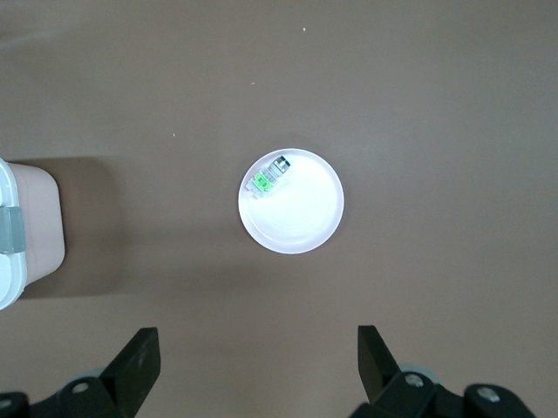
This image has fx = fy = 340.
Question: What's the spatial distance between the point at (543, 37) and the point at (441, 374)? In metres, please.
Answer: 0.629 metres.

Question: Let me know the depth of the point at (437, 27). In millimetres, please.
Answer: 581 millimetres.

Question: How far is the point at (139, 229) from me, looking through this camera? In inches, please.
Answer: 24.3 inches.

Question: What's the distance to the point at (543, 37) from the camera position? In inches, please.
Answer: 22.8 inches.

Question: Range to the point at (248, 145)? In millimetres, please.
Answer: 603 millimetres.

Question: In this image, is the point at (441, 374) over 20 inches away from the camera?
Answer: Yes.

